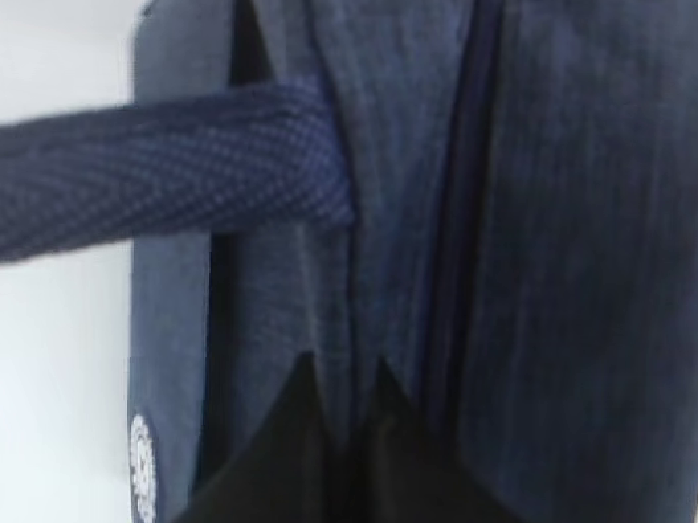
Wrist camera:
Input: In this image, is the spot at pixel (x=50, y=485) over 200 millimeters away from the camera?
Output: yes
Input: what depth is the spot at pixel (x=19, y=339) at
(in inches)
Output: 11.0
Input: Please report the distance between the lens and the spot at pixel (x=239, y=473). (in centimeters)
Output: 8.0
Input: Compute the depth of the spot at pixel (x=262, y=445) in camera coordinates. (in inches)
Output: 3.4
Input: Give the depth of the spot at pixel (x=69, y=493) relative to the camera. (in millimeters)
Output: 287
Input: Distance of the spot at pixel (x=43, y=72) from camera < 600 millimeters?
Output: yes
